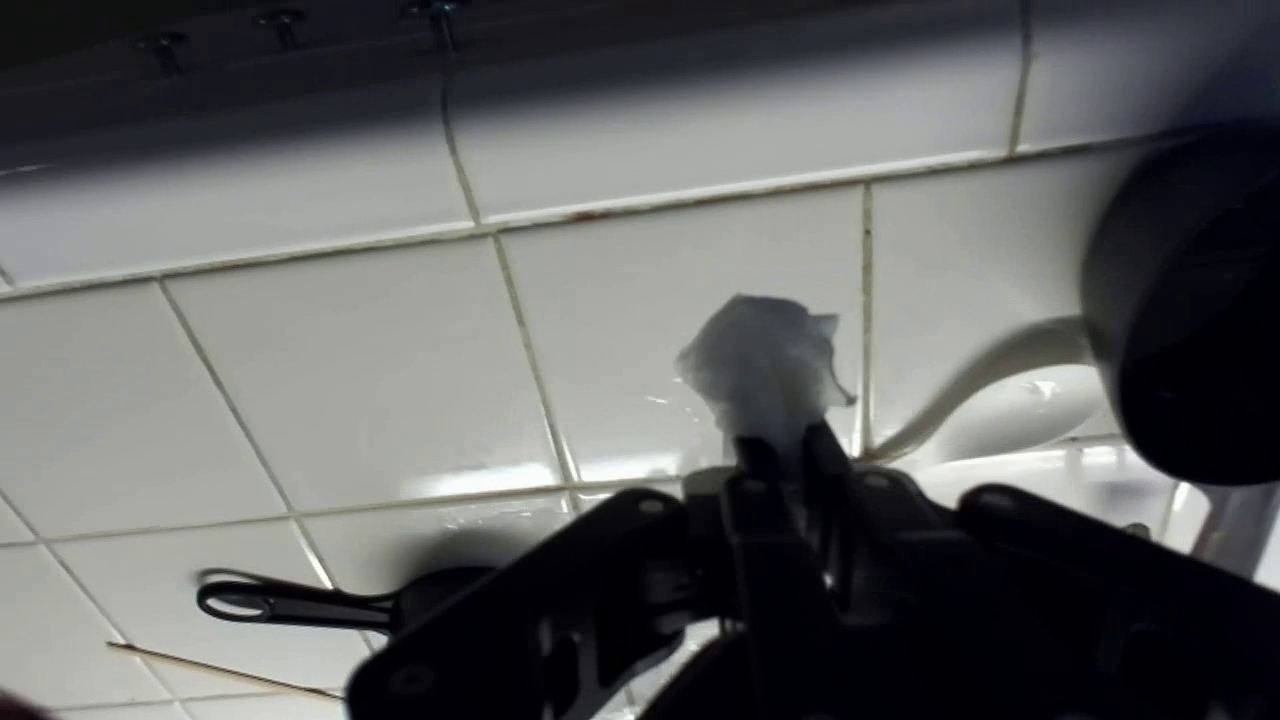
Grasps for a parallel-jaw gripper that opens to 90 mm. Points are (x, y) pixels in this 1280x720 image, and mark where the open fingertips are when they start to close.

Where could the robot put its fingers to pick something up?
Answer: [[304, 565], [329, 636]]

